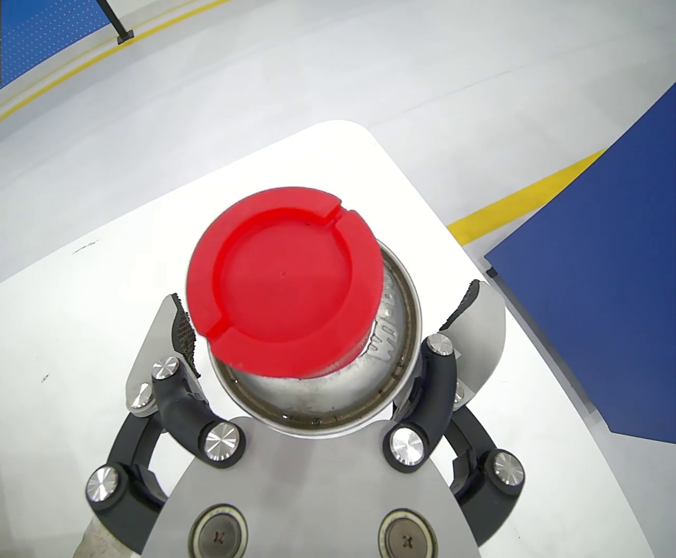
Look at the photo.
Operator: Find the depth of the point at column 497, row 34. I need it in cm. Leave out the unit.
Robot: 126.5
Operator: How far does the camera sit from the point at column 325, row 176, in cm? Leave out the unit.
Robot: 27.4
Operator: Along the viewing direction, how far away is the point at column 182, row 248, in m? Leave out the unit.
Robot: 0.266
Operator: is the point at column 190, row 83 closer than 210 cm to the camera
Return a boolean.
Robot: true
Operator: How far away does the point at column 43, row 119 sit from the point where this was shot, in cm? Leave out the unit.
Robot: 152.0
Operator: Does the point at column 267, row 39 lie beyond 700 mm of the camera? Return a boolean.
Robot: true
